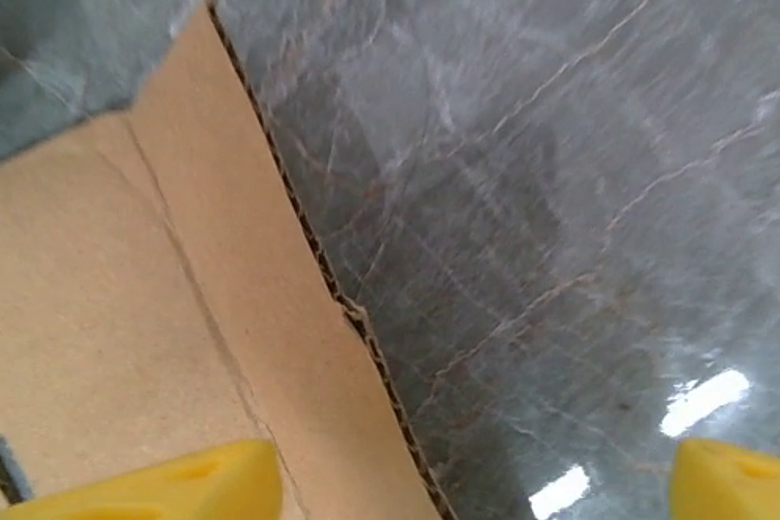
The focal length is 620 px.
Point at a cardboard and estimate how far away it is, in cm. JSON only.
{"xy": [154, 316], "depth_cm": 12.8}
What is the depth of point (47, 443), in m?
0.132
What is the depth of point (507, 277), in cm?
12.6
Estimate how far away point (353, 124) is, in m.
0.124
